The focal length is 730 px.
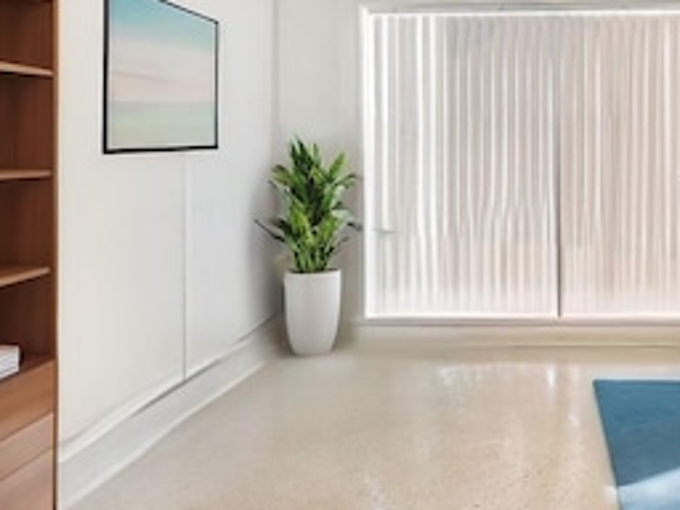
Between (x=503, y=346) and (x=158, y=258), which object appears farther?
(x=503, y=346)

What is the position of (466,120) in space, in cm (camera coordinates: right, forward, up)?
(82, 458, 87)

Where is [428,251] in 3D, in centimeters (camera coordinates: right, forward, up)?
(60, 476, 3)

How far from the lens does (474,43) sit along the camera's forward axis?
4493 millimetres

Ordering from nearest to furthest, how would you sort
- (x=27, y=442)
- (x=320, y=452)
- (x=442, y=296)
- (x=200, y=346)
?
1. (x=27, y=442)
2. (x=320, y=452)
3. (x=200, y=346)
4. (x=442, y=296)

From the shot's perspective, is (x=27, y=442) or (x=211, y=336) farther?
(x=211, y=336)

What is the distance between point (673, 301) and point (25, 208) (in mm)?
3627

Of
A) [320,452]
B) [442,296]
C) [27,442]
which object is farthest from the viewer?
[442,296]

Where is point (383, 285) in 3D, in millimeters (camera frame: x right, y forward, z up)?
(320, 4870, -189)

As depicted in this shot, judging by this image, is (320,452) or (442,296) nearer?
(320,452)

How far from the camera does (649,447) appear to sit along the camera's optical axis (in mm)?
2963

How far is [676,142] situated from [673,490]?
8.04ft

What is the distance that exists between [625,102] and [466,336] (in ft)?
5.99

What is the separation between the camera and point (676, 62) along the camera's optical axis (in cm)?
417

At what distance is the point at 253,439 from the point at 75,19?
1864 mm

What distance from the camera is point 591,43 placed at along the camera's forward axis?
4302 mm

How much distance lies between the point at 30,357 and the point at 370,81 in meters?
2.84

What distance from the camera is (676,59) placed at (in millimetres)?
4173

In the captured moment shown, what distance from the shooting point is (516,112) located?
14.7ft

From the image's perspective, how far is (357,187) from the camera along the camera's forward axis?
15.7ft

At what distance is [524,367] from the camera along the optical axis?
4212mm

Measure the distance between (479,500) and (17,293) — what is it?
1.67 meters

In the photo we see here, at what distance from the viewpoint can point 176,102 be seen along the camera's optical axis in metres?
3.61
